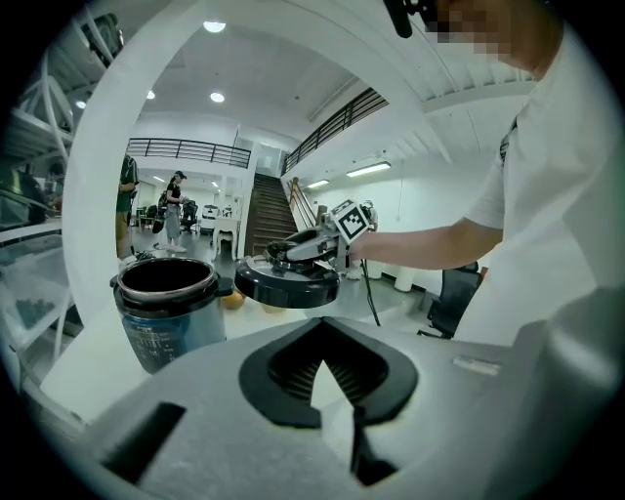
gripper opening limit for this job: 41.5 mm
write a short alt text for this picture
a fisheye view of a person in a white t-shirt using a hand-held gripper to hold a dark lid beside a blue cooking pot in a bright two-level room.
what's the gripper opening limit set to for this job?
the gripper opening limit is set to 41.5 mm.
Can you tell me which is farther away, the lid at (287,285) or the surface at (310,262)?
surface at (310,262)
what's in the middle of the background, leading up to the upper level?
a staircase
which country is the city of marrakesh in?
morocco
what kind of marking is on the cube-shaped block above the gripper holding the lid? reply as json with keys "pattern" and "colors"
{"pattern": "square fiducial-style marker", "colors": ["black", "white"]}
